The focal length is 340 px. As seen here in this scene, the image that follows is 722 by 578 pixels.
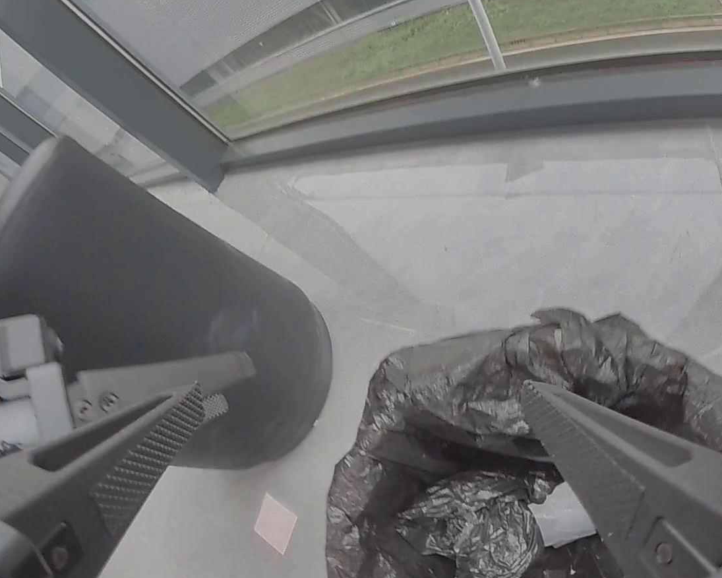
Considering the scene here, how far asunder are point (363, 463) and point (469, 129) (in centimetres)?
48.0

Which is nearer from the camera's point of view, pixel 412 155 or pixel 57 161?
pixel 57 161

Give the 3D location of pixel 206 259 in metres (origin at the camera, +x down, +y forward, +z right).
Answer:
(-0.027, 0.345, -0.164)

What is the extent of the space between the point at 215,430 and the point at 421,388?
0.886 feet

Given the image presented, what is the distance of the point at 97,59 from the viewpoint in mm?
577

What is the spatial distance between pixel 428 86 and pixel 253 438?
589 mm

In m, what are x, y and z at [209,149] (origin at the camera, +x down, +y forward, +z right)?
(-0.391, 0.884, -0.446)

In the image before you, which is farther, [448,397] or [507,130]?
[507,130]

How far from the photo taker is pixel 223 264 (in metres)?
0.365

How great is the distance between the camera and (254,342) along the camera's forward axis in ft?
1.199

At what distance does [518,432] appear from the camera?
0.537 feet

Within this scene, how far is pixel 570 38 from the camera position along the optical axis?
0.355 metres

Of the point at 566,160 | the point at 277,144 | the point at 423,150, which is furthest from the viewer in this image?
the point at 277,144

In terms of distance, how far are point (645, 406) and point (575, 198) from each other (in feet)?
1.059

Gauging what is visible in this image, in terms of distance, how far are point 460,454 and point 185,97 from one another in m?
0.996

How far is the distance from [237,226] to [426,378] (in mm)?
708

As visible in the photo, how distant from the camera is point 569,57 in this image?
369 mm

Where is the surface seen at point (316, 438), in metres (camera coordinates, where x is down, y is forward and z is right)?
(0.208, 0.466, -0.060)

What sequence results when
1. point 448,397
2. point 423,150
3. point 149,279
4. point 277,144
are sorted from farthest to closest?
point 277,144, point 423,150, point 149,279, point 448,397

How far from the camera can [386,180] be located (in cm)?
55.9

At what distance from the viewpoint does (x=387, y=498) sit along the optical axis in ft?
0.636

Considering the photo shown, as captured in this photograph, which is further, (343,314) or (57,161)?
(343,314)

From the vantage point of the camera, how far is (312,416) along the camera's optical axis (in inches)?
18.14
